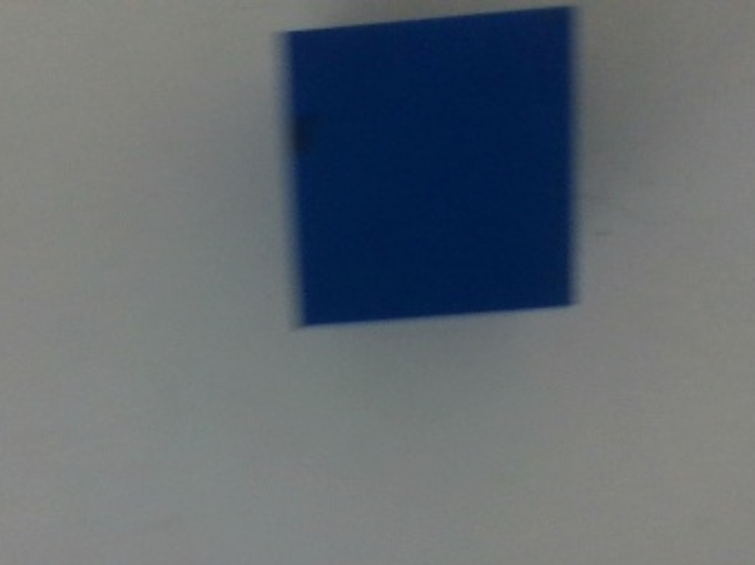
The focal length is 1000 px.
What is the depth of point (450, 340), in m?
0.226
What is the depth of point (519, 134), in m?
0.166
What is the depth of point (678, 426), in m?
0.226
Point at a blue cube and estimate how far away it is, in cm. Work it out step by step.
Pixel: (428, 98)
Edge pixels: (292, 174), (571, 159)
Span in the image = √((571 - 292)² + (174 - 159)²) = 279 px
Physical span ≈ 4.6 cm
Depth = focal length × physical span / span in the image = 1000 × 4.6 / 279 = 16.5 cm
